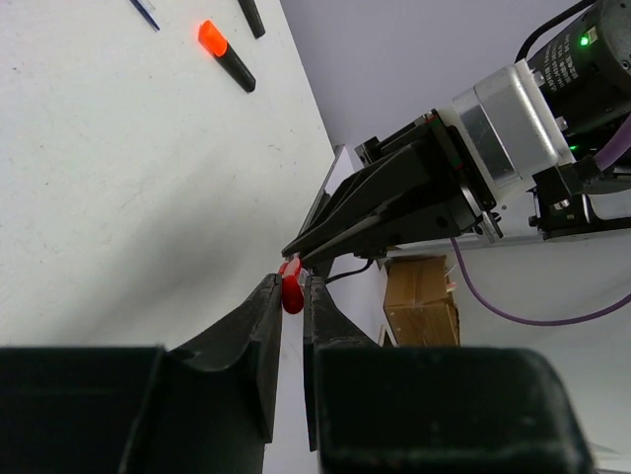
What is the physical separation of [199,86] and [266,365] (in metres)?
0.433

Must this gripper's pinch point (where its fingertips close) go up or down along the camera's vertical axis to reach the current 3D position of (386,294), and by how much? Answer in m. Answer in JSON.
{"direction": "down", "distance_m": 0.130}

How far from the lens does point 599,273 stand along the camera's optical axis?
937mm

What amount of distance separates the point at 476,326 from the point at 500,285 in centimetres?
20.4

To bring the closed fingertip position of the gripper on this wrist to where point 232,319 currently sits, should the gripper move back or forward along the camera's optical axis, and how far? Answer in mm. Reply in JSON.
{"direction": "back", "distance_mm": 51}

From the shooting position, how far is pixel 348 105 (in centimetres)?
81.4

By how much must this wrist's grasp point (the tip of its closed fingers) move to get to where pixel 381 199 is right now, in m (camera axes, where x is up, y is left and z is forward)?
(0.040, -0.048, 0.075)

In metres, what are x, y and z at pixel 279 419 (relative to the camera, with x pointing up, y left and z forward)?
(-0.238, 0.038, 0.516)

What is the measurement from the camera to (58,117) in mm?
291

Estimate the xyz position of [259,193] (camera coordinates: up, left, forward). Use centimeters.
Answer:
(6.6, 6.7, 53.9)

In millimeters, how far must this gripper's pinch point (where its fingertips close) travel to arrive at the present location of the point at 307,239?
108

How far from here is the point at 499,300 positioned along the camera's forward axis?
3.511 feet

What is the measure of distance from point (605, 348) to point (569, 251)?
34.4cm

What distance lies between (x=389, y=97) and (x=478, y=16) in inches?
7.95

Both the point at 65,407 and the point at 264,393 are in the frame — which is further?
the point at 264,393

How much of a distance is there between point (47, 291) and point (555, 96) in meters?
0.342

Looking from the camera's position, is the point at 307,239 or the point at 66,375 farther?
the point at 307,239

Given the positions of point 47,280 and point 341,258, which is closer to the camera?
point 47,280

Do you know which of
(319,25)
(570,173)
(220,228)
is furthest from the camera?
(319,25)

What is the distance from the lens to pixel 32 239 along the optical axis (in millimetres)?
265

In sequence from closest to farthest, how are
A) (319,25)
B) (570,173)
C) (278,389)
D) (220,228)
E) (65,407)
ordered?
(65,407), (278,389), (570,173), (220,228), (319,25)

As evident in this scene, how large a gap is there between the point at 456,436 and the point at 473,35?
0.797m

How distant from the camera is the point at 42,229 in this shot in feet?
0.891

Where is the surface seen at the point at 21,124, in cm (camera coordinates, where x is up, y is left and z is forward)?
(8.0, 19.9, 26.6)

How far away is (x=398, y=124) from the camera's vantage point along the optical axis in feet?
2.679

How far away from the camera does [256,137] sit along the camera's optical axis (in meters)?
0.547

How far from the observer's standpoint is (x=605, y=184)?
268 millimetres
